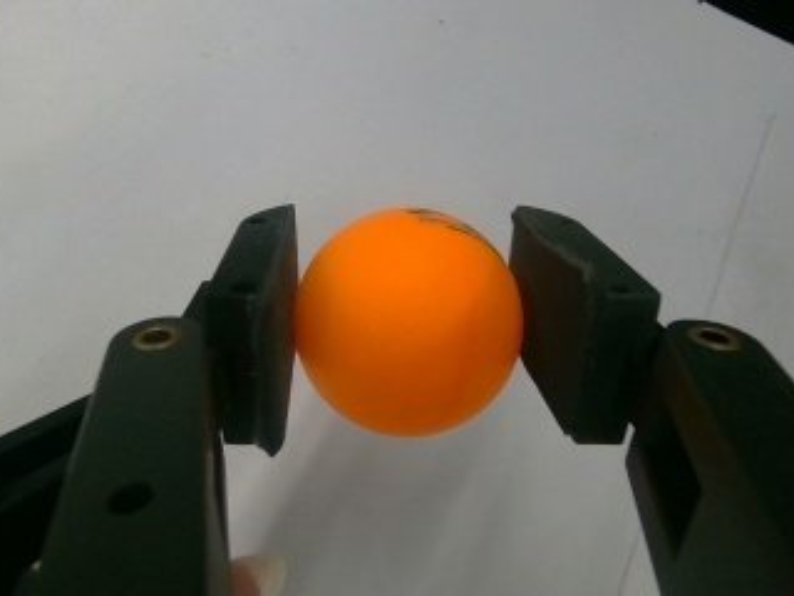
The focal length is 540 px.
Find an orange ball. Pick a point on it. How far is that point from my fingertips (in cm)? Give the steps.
Where the fingertips would meet: pixel (393, 274), depth ≈ 10.8 cm
Orange ball: pixel (408, 324), depth ≈ 8.2 cm
Ahead = object depth − fingertip depth = 8.2 − 10.8 = -2.6 cm
Right of the fingertips ≈ 0.1 cm
Down from the fingertips ≈ 0.9 cm
Total distance = √(ahead² + right² + down²) = √((-2.6)² + 0.1² + 0.9²) = 2.8 cm
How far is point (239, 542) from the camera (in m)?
0.136
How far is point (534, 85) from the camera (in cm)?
23.2
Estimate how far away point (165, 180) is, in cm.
18.1
